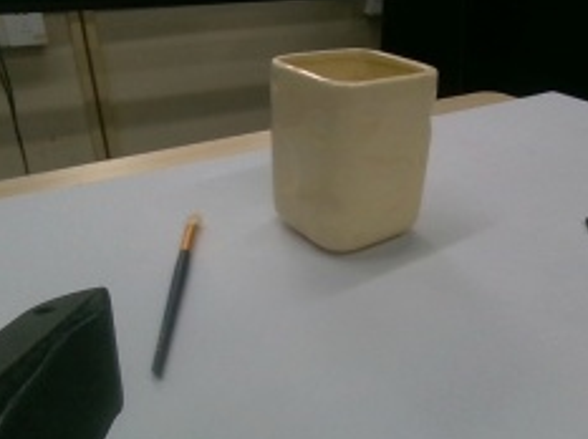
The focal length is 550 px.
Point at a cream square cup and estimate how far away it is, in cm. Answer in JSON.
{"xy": [354, 145], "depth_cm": 30.8}
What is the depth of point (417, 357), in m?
0.275
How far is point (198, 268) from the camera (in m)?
0.337
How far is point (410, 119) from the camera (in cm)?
32.4
